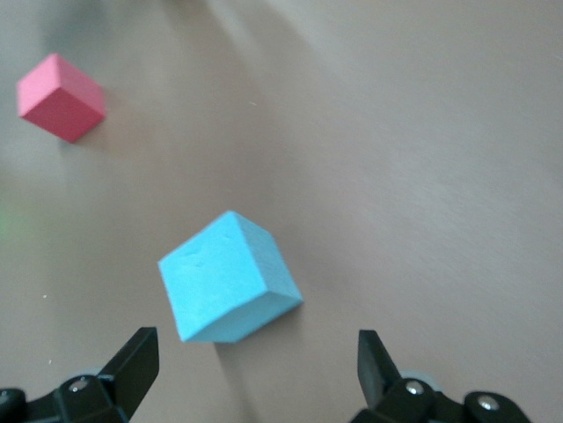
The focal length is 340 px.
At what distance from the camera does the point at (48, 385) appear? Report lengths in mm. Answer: 309 mm
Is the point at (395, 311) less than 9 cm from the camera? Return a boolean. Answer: false
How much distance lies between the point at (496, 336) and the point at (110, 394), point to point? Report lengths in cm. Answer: 19.6 cm
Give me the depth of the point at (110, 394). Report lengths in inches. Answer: 4.4 in
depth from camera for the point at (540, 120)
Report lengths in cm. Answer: 21.8 cm
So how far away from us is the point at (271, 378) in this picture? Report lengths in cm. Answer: 23.4 cm
